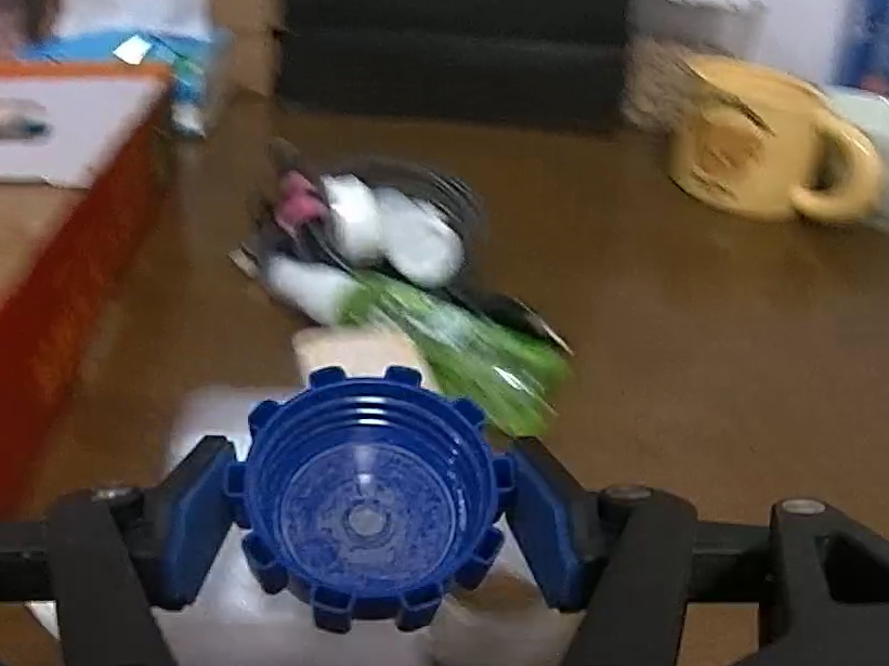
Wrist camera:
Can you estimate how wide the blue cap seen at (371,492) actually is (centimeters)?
About 4.3 centimeters.
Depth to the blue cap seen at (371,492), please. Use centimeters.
About 13.1 centimeters.
